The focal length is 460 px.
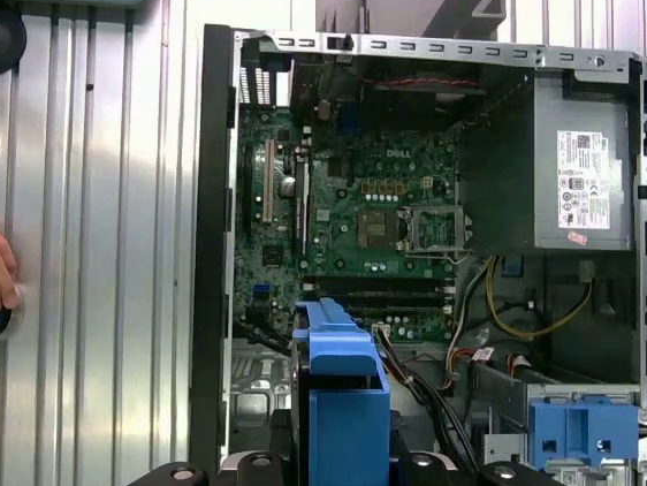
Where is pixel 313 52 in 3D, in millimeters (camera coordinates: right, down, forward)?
(-7, -140, 338)

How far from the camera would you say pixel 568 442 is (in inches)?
13.38

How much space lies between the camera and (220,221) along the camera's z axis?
1.058ft

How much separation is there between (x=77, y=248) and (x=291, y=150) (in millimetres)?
253

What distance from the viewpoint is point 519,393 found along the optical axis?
1.182 ft

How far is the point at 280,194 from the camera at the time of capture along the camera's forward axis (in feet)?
1.572

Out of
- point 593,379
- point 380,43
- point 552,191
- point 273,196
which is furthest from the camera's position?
point 273,196

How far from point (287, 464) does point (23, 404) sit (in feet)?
1.552

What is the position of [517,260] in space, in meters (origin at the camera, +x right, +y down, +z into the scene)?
(0.216, 0.020, 0.516)

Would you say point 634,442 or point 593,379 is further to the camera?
point 593,379

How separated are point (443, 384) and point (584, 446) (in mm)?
147

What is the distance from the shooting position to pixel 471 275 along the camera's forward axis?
50.9 cm

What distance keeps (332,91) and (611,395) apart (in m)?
0.344

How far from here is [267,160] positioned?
1.561 ft

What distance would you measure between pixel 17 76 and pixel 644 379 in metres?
0.660

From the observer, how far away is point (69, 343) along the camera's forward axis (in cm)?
46.9

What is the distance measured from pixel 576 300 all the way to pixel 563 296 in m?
0.026

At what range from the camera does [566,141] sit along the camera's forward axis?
37.0cm

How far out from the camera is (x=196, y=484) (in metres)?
0.101

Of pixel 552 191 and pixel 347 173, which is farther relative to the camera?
pixel 347 173

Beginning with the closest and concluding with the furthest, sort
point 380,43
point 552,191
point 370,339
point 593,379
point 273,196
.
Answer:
point 370,339 < point 380,43 < point 552,191 < point 593,379 < point 273,196

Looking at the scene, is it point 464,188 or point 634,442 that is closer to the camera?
point 634,442

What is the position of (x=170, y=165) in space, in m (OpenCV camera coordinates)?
(-0.167, -0.085, 0.495)
